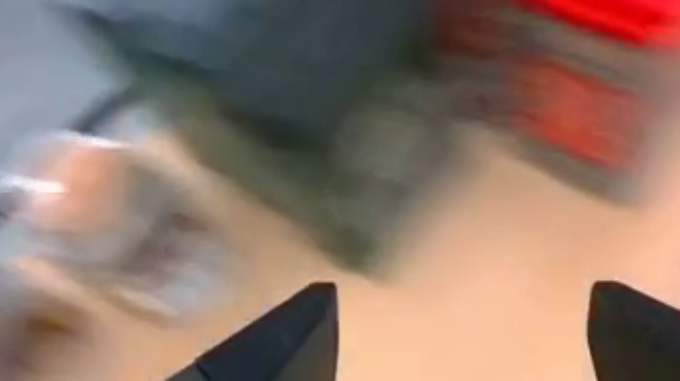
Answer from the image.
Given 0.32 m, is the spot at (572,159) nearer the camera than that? yes
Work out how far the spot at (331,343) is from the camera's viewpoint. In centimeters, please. 9.8 cm
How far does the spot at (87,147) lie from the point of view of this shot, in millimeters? 186 mm
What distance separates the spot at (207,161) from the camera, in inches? 9.3 in
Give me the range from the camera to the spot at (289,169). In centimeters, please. 15.4 cm
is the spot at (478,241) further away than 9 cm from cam yes
